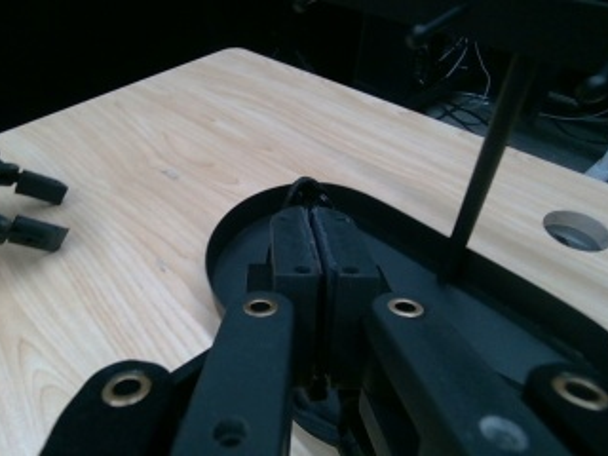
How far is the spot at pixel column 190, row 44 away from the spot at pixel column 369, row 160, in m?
Straight line: 1.114 metres.
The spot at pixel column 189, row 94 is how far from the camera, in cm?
Close to 54.7 centimetres.
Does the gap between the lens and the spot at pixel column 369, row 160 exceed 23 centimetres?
yep
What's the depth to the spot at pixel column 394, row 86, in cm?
Roughly 157.6 centimetres from the viewpoint.
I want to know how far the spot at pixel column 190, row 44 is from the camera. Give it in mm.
Looks like 1312 millimetres.
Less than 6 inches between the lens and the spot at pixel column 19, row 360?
nope
